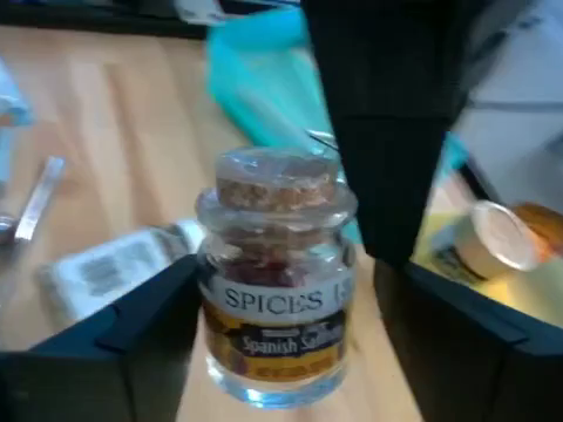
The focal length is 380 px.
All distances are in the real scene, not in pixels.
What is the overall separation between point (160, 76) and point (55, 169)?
6.79 inches

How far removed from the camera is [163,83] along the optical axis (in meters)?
0.423

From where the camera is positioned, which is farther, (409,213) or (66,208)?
(66,208)

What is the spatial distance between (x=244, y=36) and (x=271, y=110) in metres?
0.096

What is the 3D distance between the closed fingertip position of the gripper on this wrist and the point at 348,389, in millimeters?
262

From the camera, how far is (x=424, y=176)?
9.1 centimetres

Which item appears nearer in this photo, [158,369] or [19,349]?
[158,369]

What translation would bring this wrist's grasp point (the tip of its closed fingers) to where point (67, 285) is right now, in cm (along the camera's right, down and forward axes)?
(-13.9, 2.9, 12.2)

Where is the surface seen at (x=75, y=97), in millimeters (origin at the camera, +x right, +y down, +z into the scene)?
(-200, -110, 360)

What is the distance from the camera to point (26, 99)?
33.5 centimetres

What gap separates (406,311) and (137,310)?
0.065m

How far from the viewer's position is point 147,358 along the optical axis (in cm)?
6.6

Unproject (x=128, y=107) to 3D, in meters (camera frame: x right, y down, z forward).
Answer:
(-0.157, -0.106, 0.383)

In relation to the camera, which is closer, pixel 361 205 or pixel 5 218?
pixel 361 205

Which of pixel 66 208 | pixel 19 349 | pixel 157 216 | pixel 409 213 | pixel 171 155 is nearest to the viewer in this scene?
pixel 409 213

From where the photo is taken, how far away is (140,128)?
376 mm

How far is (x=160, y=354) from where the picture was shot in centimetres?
7.2

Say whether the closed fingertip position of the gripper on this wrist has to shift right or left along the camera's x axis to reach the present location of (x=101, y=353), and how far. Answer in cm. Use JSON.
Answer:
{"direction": "left", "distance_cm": 3.2}

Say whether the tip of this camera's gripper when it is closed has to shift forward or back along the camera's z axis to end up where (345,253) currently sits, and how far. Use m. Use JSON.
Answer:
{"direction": "back", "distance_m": 0.018}

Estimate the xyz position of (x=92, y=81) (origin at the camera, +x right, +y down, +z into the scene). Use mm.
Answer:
(-194, -133, 380)

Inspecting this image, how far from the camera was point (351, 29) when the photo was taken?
81 millimetres

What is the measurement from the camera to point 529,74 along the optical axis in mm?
2758

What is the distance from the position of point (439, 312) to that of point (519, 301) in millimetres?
421

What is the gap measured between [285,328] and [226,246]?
2.2 cm

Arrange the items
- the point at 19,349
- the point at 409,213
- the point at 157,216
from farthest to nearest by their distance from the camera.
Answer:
the point at 157,216 → the point at 19,349 → the point at 409,213

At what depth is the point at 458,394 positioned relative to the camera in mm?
78

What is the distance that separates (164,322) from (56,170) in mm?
298
